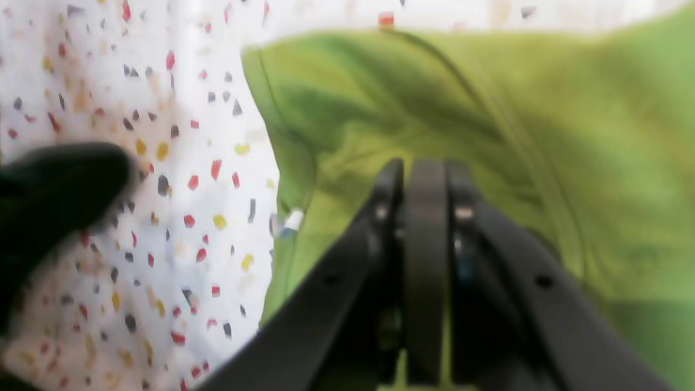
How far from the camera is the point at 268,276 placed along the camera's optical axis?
0.308m

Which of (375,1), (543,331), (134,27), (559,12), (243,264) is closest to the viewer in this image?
(543,331)

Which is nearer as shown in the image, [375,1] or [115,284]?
[375,1]

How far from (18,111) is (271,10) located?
31.6cm

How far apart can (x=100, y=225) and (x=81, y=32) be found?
145mm

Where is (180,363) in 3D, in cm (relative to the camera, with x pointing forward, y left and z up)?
(36.2, 11.0, -11.4)

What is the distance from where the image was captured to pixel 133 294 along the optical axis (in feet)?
1.302

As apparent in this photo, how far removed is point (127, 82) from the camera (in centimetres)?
39.6

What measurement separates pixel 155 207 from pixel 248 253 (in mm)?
95

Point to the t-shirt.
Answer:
(585, 168)

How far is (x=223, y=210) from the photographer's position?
0.333m

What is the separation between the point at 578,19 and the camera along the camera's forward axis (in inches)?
7.70

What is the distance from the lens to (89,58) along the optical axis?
1.407 ft

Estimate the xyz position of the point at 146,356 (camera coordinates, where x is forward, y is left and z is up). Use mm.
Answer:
(388, 141, -116)

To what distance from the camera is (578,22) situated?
19.6cm

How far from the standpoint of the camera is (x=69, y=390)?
440mm

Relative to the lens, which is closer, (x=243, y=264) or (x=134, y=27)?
(x=243, y=264)

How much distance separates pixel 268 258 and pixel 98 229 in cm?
18.4
